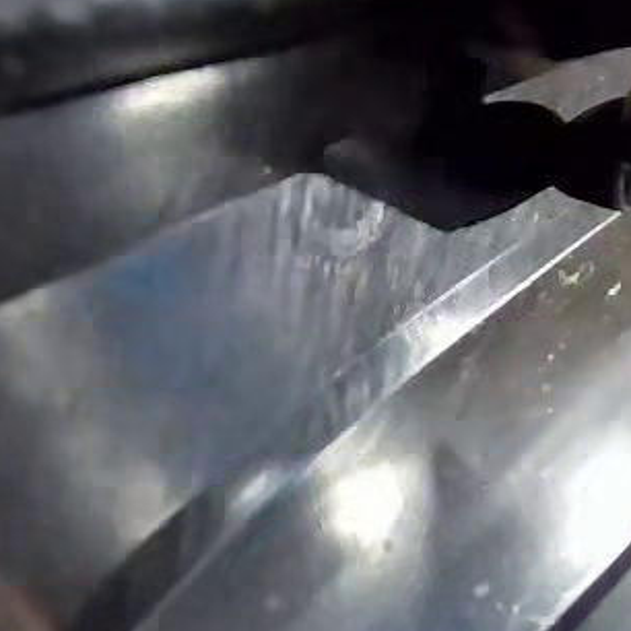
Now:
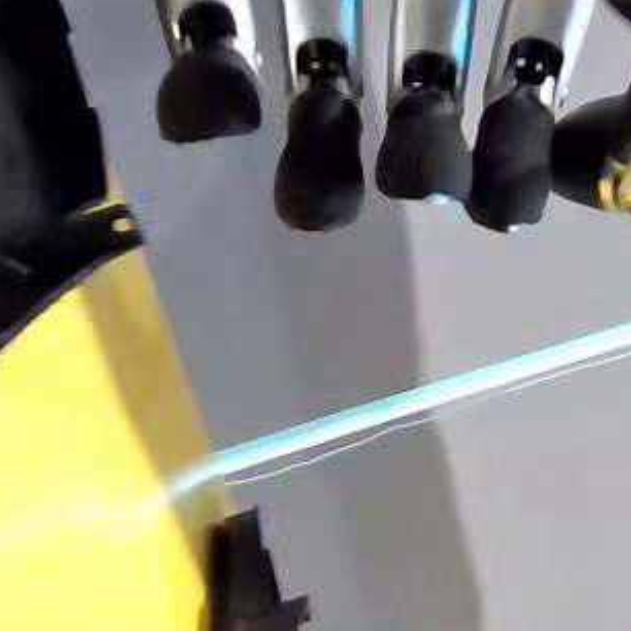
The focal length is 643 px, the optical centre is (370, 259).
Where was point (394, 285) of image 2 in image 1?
hidden
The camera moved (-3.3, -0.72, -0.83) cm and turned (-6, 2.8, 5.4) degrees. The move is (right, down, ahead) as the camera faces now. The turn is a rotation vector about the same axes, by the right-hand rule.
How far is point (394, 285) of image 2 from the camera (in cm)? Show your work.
In image 1: hidden, so can't triangulate
Depth by eye ≈ 82.4 cm
